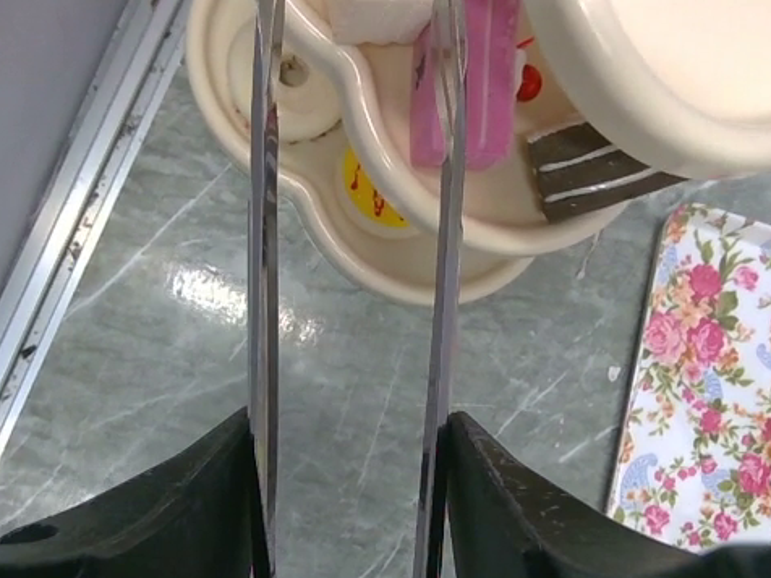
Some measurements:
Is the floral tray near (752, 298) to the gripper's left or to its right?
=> Right
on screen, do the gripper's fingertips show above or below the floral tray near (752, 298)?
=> Below
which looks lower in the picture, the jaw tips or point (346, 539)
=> Point (346, 539)
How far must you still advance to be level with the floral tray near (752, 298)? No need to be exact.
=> 23 centimetres
